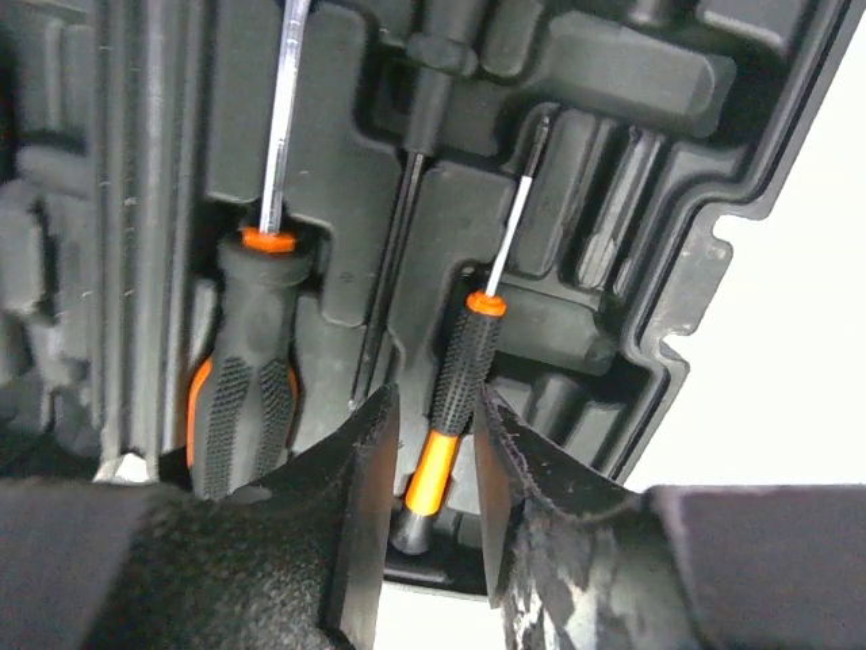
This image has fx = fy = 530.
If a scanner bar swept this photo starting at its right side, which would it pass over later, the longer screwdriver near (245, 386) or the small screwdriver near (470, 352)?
the longer screwdriver
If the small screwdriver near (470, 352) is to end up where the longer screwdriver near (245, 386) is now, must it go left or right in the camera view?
left
